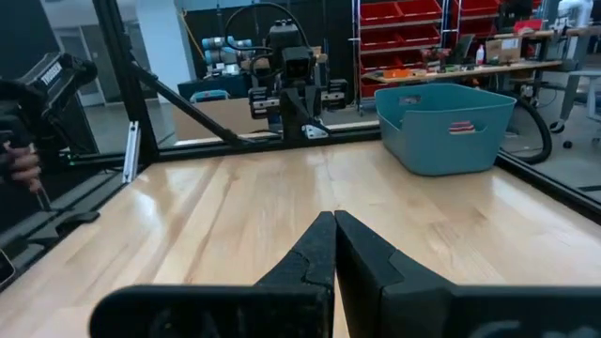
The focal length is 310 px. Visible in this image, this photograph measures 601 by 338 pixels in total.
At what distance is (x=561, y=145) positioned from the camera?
2790 millimetres

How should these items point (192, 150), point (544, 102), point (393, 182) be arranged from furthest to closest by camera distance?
point (544, 102) > point (192, 150) > point (393, 182)

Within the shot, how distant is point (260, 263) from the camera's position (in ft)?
1.187

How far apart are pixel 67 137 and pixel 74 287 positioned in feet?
1.882

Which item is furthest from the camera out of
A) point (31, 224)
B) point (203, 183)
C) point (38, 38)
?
point (38, 38)

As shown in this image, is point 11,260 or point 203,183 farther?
point 203,183

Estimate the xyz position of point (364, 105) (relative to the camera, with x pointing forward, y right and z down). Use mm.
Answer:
(3929, 816, -846)

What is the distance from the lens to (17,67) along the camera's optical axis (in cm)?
230.5

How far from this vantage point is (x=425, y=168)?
521 mm

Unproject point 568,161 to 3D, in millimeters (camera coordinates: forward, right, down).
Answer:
(2456, 2183, -74)

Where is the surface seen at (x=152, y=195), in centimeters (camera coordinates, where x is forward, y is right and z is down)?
(56.7, -28.0, 4.7)

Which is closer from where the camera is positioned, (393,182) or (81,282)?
(81,282)

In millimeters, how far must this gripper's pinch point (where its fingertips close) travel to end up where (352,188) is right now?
420

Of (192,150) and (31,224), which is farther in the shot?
(31,224)

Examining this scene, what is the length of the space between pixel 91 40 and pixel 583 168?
560.3 centimetres

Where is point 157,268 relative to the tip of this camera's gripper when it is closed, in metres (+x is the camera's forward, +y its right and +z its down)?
(0.262, -0.188, 0.101)

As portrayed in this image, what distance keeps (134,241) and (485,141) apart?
561 millimetres

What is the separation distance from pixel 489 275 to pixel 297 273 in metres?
0.325

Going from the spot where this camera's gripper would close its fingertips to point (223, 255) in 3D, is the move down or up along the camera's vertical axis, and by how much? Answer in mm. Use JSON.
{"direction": "down", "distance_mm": 89}

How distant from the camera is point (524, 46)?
332.2cm

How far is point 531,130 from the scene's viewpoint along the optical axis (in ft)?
10.390

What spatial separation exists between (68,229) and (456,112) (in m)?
0.641

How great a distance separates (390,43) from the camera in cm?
358.5

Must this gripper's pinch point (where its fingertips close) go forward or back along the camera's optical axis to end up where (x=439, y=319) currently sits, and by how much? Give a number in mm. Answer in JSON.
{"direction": "back", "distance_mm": 71}

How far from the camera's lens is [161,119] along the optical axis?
10.582ft

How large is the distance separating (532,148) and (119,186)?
3.272 meters

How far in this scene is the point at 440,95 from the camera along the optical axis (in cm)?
68.8
